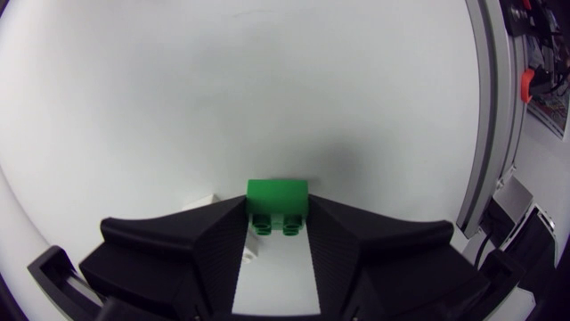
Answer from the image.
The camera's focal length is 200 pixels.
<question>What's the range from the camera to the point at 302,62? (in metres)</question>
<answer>It's about 0.102 metres away.</answer>
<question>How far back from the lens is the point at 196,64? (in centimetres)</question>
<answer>It's 9.8 centimetres away.</answer>
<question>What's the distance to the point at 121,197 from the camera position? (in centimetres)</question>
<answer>I'd estimate 13.7 centimetres.</answer>
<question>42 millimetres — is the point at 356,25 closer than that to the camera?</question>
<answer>Nope</answer>
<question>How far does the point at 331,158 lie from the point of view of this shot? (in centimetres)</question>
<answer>It's roughly 13.0 centimetres from the lens.</answer>
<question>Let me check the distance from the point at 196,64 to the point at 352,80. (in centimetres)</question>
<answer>8.8 centimetres or so.</answer>
